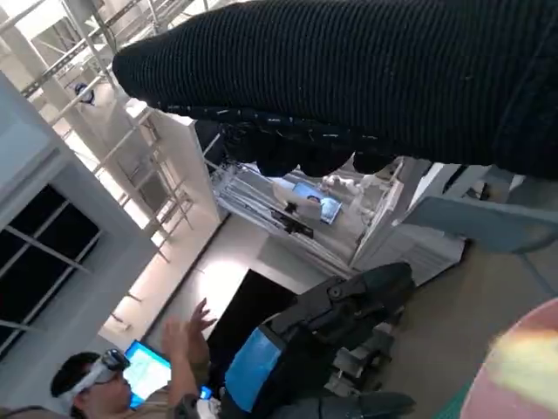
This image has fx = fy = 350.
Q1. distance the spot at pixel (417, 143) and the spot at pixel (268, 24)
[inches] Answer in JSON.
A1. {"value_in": 1.8}

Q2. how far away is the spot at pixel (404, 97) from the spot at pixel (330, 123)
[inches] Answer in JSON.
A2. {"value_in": 0.7}

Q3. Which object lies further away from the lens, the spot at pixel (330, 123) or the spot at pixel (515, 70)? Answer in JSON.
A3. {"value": "spot at pixel (330, 123)"}

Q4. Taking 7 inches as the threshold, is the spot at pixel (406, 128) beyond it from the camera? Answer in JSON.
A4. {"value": false}

